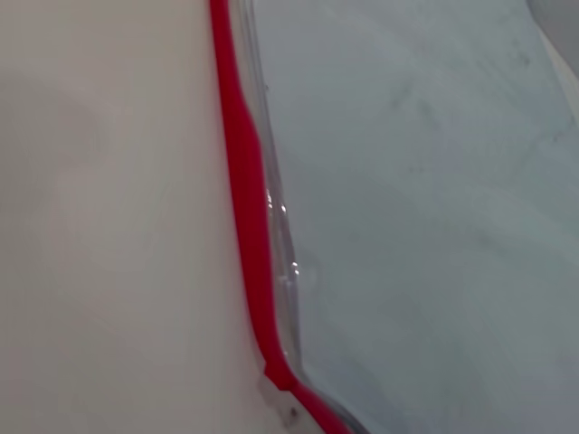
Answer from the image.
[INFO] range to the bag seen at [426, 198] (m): 0.266
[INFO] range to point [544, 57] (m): 0.351
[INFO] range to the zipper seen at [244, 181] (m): 0.228
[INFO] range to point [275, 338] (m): 0.207
